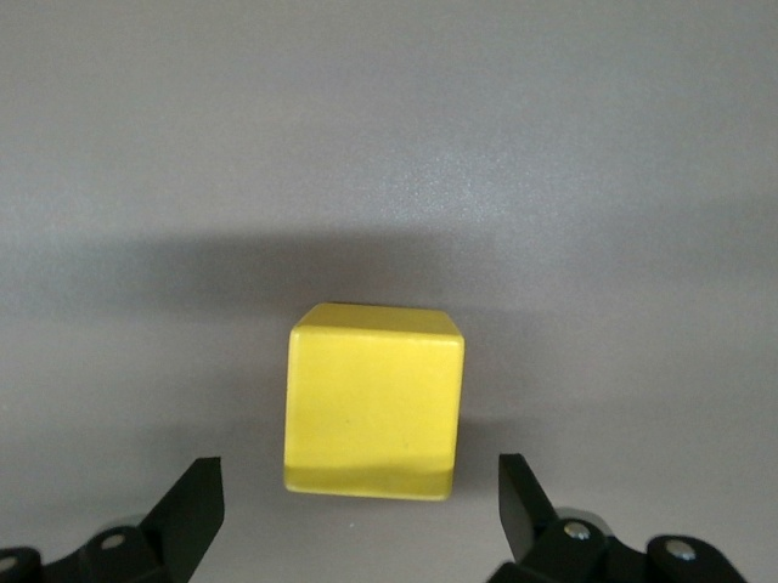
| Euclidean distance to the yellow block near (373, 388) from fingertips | 0.05 metres |
